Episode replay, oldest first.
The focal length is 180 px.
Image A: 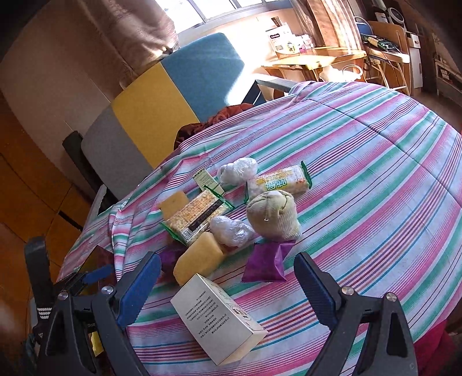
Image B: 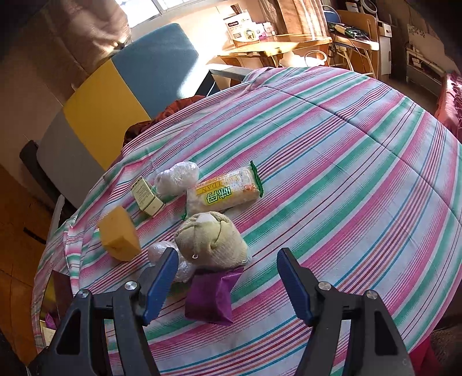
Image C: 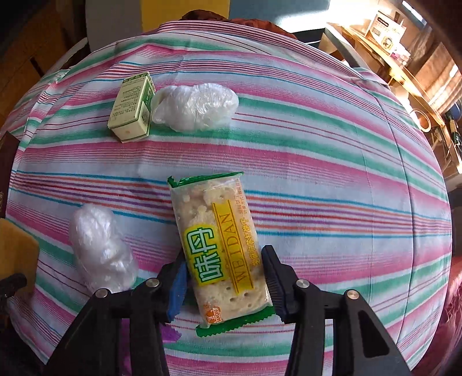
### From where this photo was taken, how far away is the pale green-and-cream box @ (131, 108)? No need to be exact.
approximately 121 mm

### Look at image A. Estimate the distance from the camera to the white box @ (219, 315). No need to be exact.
approximately 145 mm

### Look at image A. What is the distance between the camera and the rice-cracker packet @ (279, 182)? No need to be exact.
approximately 259 mm

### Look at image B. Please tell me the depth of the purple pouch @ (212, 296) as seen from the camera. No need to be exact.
approximately 138 mm

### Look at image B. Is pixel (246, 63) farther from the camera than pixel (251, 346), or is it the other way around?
pixel (246, 63)

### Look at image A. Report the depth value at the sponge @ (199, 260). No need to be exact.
approximately 200 mm

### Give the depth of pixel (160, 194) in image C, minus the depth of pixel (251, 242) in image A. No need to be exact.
-108 mm

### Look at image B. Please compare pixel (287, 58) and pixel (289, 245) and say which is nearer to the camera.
pixel (289, 245)

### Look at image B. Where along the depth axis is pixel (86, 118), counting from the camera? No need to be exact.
approximately 608 mm

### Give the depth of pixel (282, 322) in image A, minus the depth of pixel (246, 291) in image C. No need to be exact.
55 mm

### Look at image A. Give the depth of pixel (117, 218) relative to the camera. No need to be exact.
approximately 458 mm

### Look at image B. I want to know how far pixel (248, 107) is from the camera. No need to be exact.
approximately 338 mm

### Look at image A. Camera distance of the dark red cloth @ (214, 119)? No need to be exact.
approximately 582 mm

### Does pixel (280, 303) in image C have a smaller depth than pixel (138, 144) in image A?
yes

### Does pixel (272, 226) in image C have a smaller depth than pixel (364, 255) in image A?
yes

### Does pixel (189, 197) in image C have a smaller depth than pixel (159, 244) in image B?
yes

